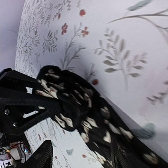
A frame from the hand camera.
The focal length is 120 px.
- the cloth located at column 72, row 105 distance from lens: 10 cm
